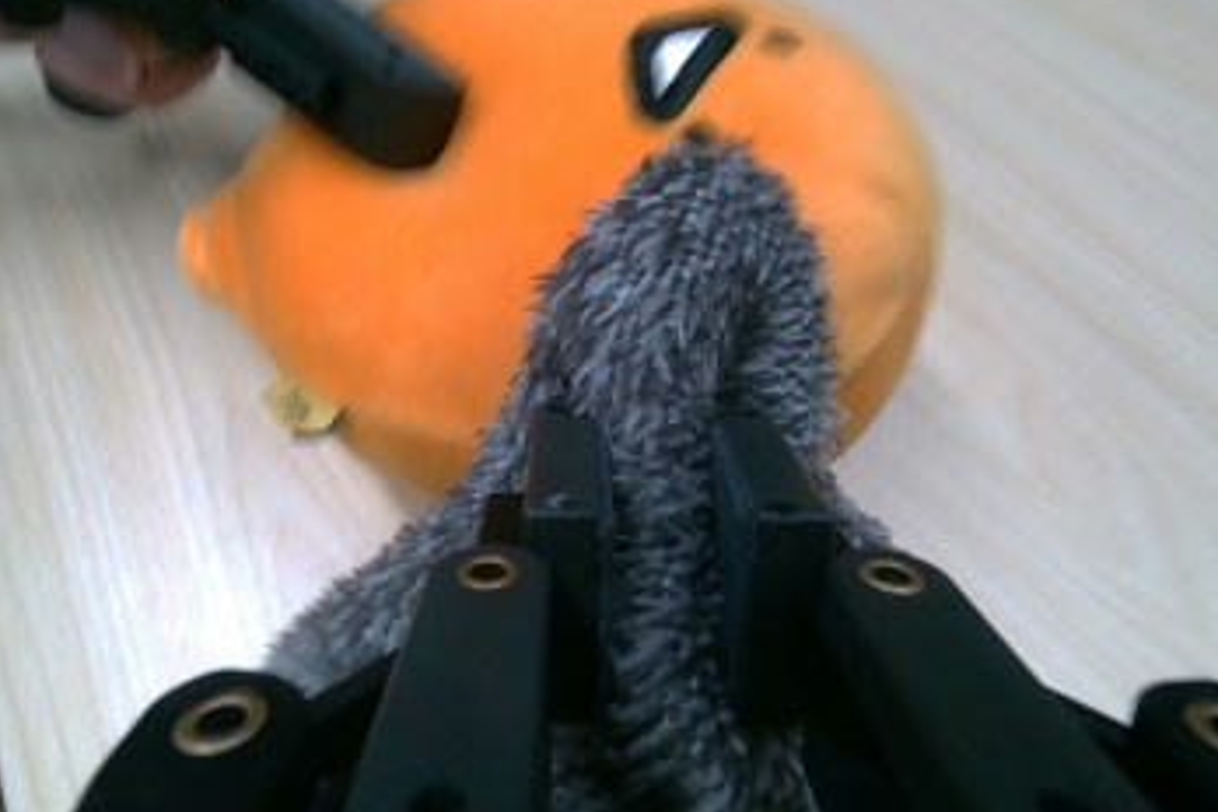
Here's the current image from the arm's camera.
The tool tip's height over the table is 7.0 cm.
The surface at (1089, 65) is 0.0 cm above the table.
